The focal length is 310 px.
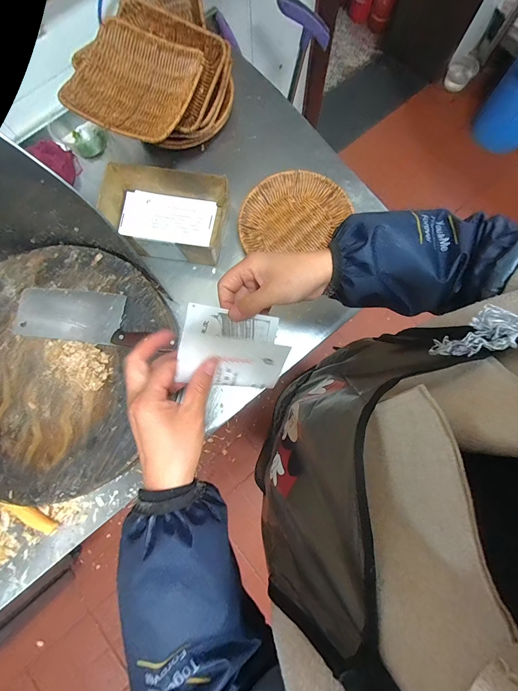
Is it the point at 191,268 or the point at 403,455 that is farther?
the point at 191,268

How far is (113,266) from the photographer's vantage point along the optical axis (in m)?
0.55

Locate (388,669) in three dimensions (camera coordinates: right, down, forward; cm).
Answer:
(6.8, 17.0, 16.4)

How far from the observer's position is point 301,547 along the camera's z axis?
0.26m

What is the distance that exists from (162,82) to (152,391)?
592 mm

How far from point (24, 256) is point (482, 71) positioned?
6.881ft

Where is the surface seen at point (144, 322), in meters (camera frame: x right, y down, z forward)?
(-0.196, -0.039, 0.532)

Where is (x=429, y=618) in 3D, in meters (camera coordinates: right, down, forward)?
(0.088, 0.141, 0.160)

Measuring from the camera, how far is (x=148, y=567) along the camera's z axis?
219mm

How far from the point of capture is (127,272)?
1.808 feet

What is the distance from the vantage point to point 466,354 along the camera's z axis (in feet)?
0.74

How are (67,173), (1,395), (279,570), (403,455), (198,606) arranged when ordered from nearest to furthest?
(403,455) < (198,606) < (279,570) < (1,395) < (67,173)

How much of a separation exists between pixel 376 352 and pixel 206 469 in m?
1.16

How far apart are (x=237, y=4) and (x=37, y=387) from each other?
0.97m

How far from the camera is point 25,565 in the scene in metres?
0.55

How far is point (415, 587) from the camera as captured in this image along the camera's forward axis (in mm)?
174

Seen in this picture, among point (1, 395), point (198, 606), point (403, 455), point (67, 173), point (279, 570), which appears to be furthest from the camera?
point (67, 173)

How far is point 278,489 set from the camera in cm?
33.6

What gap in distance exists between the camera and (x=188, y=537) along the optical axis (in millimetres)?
227

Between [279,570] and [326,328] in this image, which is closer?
[279,570]

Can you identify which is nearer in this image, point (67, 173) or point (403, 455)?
point (403, 455)

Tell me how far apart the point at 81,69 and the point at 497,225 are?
0.66 metres

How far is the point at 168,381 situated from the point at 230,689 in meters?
0.23
